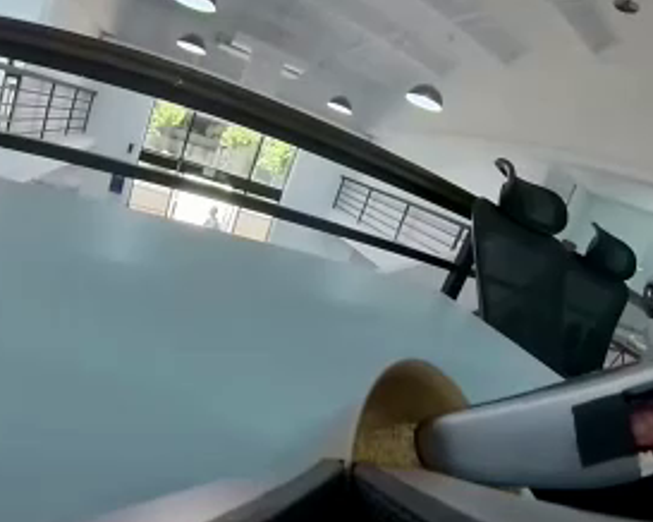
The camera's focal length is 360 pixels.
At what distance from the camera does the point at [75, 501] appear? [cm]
12.2 centimetres
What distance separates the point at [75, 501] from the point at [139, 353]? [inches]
5.0 inches
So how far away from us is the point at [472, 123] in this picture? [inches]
199.1 inches
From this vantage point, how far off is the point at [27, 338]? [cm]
20.2 centimetres
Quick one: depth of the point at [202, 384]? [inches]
9.3 inches
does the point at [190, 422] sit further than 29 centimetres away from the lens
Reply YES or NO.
NO
